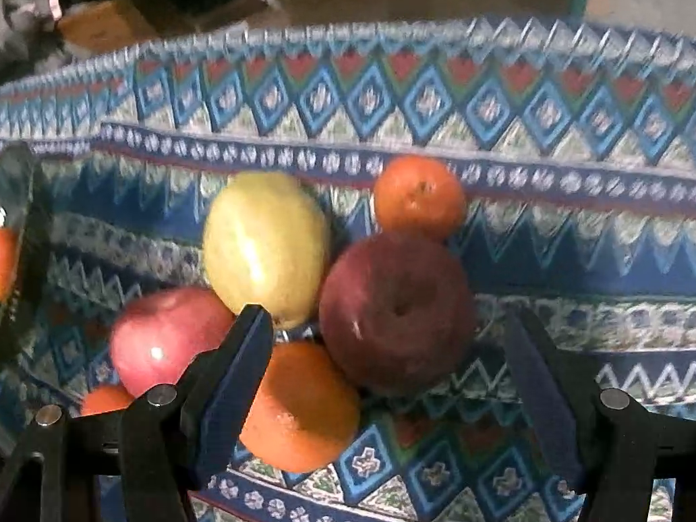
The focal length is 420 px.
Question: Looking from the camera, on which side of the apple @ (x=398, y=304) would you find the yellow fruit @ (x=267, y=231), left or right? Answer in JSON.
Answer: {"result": "left"}

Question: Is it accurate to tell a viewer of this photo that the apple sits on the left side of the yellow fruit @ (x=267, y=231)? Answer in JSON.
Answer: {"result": "no"}

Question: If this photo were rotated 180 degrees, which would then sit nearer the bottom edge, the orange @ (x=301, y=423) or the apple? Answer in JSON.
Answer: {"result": "the apple"}

